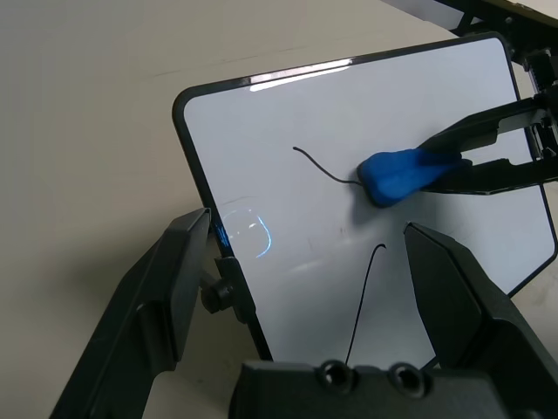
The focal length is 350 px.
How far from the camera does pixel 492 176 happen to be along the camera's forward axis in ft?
0.652

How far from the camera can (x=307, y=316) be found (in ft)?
0.555

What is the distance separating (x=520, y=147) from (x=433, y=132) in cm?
10.5

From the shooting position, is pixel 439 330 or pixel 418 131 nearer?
pixel 439 330

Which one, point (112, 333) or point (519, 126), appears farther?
point (519, 126)

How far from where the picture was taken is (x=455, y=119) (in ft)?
0.750

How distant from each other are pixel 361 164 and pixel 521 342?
12.7 cm

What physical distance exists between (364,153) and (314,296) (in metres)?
0.082

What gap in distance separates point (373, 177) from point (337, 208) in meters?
0.026

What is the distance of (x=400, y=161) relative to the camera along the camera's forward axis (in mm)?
195

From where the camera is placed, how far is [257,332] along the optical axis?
155mm

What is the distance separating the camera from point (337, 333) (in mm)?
179

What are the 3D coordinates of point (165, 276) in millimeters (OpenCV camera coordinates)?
(-28, 16, 85)

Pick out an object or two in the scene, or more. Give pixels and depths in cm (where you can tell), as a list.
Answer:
- small knob (217, 294)
- eraser (397, 173): 19.1 cm

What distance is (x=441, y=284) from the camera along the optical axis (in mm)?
99

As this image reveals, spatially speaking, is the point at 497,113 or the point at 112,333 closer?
the point at 112,333

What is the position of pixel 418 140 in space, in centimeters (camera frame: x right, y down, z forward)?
(8.5, -4.3, 21.1)

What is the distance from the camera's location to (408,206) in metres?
0.209
